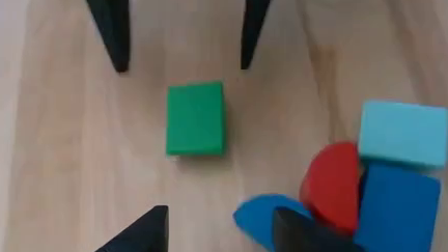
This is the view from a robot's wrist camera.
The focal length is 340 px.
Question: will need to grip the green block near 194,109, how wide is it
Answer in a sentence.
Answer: The physical width of the green block near 194,109 comes out to 0.03 metres.

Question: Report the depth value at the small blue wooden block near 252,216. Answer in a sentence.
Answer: In camera coordinates, the small blue wooden block near 252,216 has a depth of 0.14 metres.

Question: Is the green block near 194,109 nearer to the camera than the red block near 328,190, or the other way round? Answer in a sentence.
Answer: Comparing the red block near 328,190 with the green block near 194,109, the nearer to the camera is the red block.

